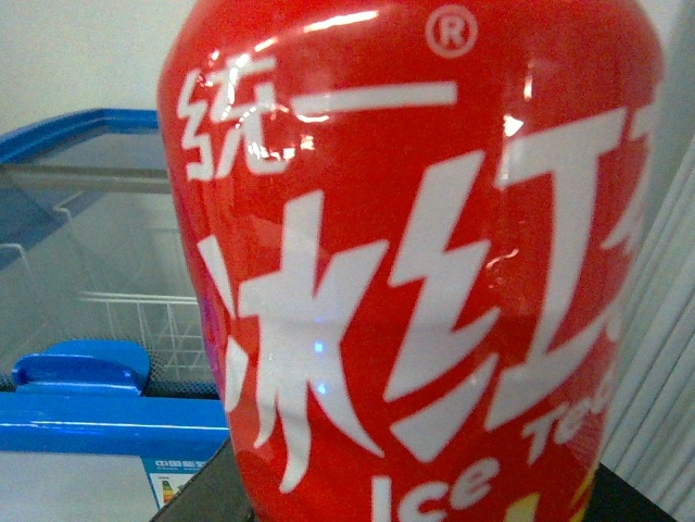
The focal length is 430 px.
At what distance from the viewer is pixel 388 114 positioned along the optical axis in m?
0.063

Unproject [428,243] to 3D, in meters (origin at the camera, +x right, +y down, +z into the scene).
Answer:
(0.012, -0.003, 0.065)

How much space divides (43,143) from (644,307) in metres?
0.926

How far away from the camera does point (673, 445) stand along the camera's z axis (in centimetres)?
55.2

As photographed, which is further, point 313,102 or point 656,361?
point 656,361

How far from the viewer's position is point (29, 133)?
0.622 meters

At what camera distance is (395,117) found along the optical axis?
0.063 m

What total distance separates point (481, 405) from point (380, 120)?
0.046 meters

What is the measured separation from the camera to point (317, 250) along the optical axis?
0.067m

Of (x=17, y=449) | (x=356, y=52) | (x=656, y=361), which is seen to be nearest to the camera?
(x=356, y=52)

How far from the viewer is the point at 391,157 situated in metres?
0.064

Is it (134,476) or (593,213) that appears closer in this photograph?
(593,213)

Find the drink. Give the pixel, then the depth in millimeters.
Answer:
(413, 250), 65 millimeters

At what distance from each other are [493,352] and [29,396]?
0.327 metres

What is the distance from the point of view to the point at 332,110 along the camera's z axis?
0.209ft

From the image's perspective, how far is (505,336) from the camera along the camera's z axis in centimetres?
6.7

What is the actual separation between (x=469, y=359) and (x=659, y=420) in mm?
682

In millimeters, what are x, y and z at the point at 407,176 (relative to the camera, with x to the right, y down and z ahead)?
(9, -13, 64)
